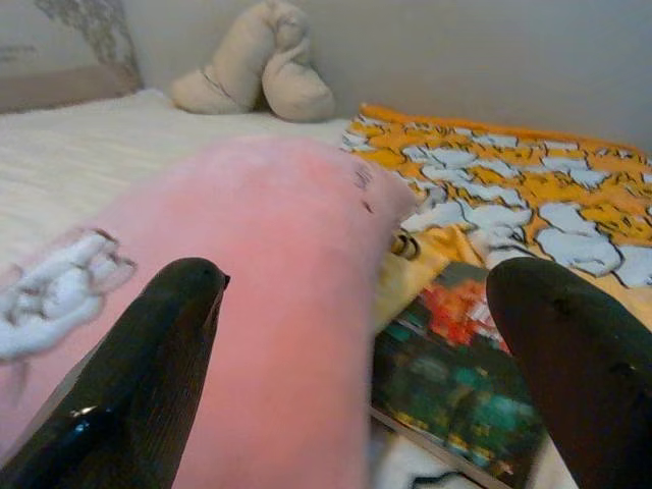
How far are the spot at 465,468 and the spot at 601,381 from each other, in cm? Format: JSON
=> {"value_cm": 21.3}
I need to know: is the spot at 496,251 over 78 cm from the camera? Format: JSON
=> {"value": false}
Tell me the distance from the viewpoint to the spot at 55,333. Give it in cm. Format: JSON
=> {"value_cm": 18.8}
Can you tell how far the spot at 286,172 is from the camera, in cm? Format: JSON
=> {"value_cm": 30.0}
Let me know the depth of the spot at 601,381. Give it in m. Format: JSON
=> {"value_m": 0.066}
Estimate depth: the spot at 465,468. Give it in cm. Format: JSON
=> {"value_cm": 24.3}
